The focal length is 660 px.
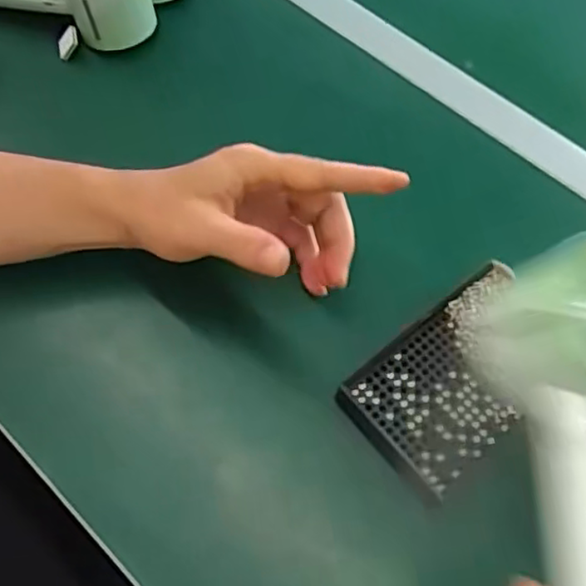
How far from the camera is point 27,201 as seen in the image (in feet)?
1.269

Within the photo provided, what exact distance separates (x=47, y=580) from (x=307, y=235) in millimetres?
355

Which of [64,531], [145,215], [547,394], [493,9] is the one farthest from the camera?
[493,9]

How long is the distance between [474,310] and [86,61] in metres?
0.372

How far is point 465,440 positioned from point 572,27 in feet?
4.514

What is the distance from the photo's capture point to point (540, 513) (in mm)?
255

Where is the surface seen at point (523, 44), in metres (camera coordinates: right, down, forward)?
(0.527, -0.570, 1.491)

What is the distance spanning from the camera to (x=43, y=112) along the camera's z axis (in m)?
0.552

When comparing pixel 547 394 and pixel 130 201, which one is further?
pixel 130 201

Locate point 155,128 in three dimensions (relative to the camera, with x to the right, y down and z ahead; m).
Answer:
(-0.121, -0.144, 0.575)

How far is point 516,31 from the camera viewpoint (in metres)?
1.449

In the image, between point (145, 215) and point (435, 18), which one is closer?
point (145, 215)

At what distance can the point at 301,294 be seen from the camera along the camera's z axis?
450 mm

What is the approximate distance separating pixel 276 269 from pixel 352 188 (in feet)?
0.264

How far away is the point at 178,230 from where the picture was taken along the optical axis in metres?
0.369

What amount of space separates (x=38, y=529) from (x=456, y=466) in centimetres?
36.3

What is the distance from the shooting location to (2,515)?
56.6 centimetres

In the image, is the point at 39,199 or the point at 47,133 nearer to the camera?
the point at 39,199

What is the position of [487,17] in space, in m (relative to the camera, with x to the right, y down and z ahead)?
(0.425, -0.602, 1.421)

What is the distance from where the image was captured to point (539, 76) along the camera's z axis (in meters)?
1.618

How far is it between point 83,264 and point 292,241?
0.138 metres

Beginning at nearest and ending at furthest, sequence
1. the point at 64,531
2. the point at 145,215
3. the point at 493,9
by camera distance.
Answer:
the point at 145,215 → the point at 64,531 → the point at 493,9

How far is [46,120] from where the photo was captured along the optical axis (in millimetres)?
555
